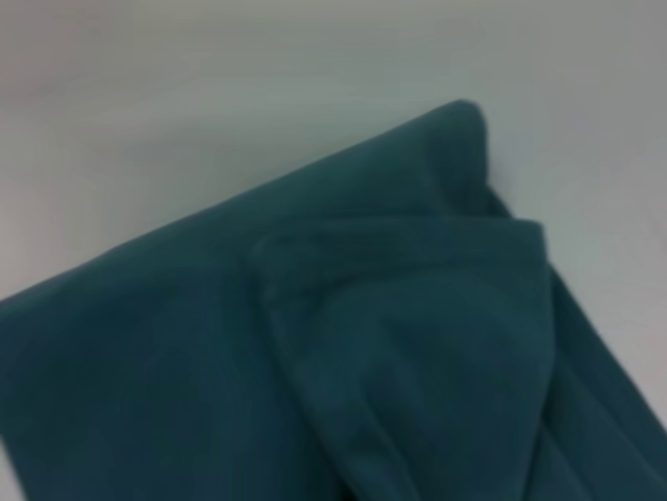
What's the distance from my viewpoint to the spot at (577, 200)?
34.4 cm.
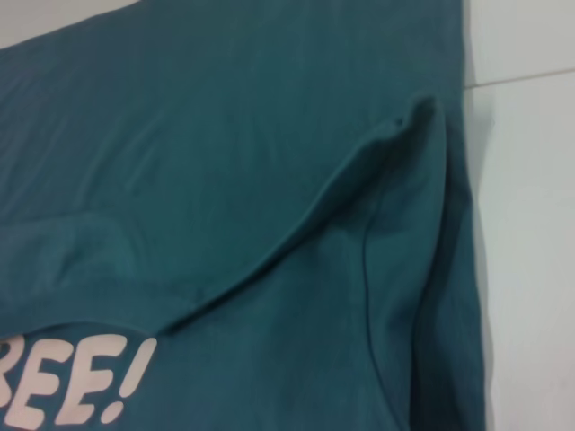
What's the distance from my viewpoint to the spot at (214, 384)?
28.9 cm.
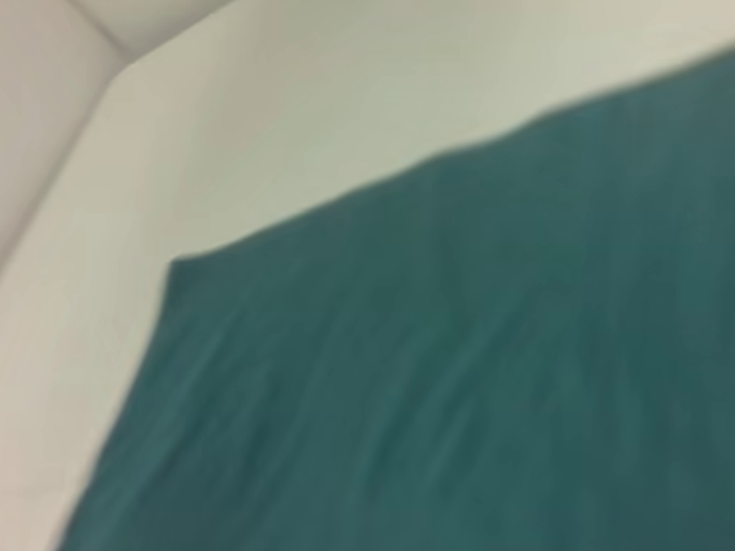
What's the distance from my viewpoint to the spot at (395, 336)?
51.2 cm.
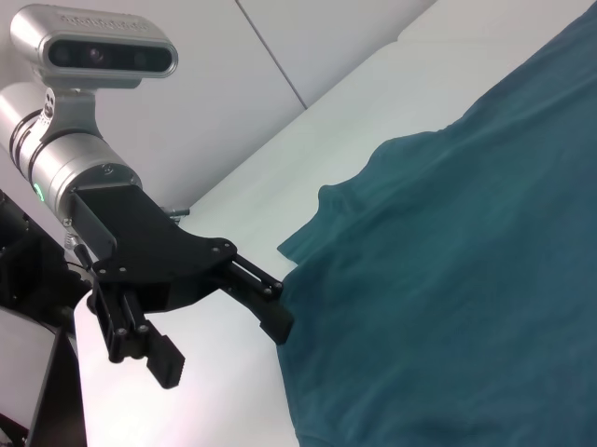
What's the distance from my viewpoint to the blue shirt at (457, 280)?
39.7 cm.
